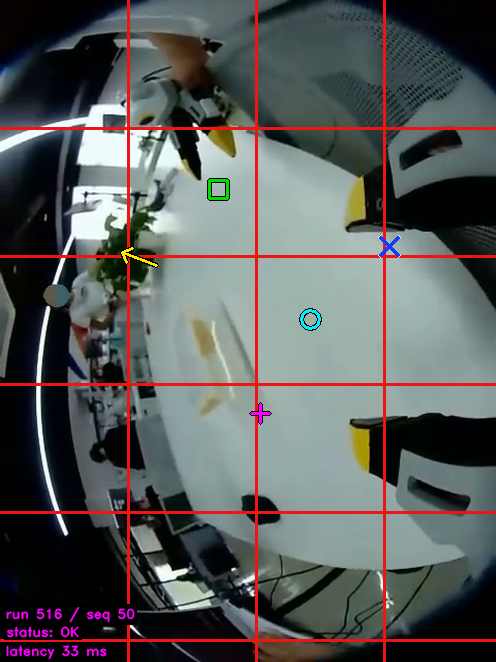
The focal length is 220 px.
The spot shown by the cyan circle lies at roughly 23.4 cm from the camera.
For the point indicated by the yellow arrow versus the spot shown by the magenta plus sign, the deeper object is the point indicated by the yellow arrow.
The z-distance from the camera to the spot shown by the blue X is 15.3 cm.
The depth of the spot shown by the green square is 41.0 cm.
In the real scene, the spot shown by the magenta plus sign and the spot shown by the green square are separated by 44.5 cm, point to point.
